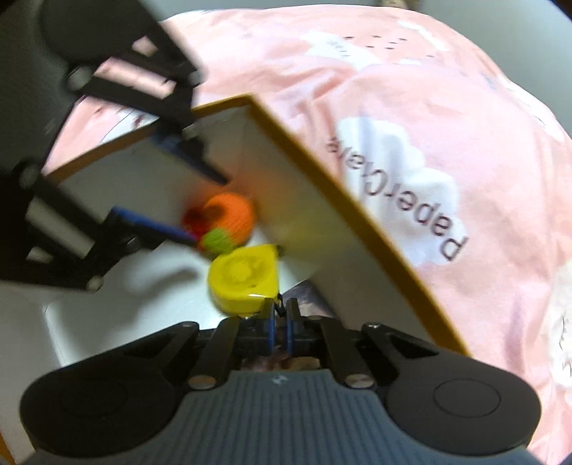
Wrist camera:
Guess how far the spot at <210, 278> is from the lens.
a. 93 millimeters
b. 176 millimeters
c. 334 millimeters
b
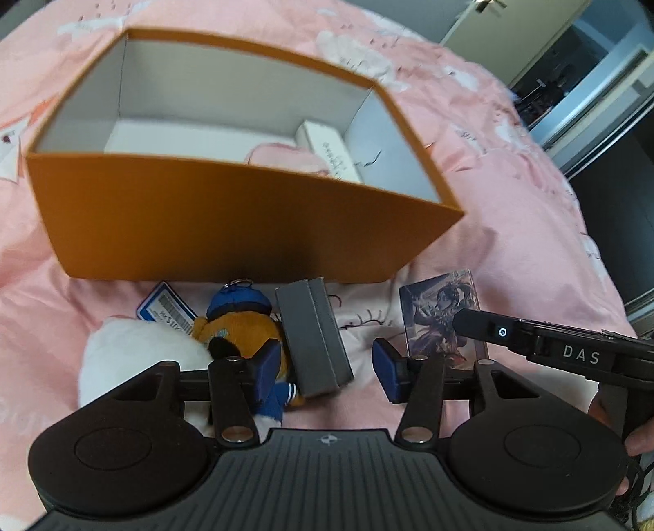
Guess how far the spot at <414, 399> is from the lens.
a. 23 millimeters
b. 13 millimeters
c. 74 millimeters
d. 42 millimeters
c
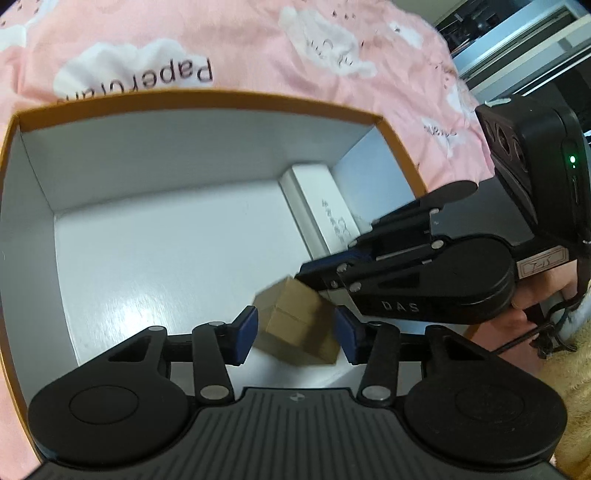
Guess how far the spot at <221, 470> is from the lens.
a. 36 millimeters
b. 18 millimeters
a
